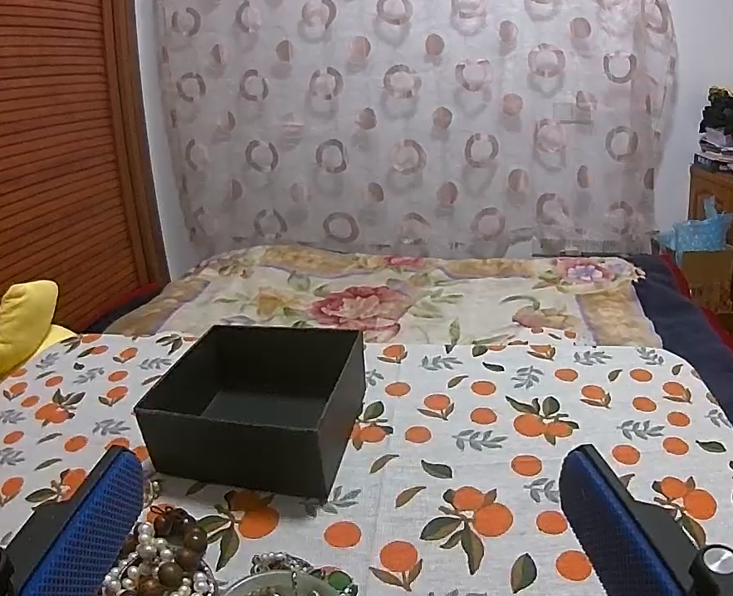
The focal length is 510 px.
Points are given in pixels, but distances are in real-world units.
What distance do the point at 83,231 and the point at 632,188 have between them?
81.21 inches

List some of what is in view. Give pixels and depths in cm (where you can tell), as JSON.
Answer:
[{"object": "yellow plush toy", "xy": [16, 339], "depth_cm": 62.0}, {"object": "black open box", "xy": [256, 406], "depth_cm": 40.1}, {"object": "brown wooden bead bracelet", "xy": [173, 547]}]

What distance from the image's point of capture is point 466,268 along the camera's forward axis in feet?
4.87

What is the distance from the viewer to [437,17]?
1.89 metres

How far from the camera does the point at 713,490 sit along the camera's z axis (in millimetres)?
263

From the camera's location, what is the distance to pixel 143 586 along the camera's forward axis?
20.9cm

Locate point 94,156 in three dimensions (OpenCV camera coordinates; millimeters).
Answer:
(-721, -382, 1189)

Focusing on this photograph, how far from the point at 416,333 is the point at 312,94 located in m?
1.39

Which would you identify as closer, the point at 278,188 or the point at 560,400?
the point at 560,400

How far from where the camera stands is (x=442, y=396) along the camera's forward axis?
402mm

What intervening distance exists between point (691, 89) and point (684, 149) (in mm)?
281

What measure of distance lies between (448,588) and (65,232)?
1.20 meters

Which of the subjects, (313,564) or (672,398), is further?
(672,398)

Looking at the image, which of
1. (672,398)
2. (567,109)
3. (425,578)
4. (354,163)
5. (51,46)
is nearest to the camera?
(425,578)

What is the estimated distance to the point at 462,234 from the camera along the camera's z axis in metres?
2.21

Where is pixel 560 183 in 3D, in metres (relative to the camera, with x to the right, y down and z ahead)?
(0.834, -0.491, 2.049)

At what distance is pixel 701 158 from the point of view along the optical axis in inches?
72.85

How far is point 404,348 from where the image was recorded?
480 millimetres
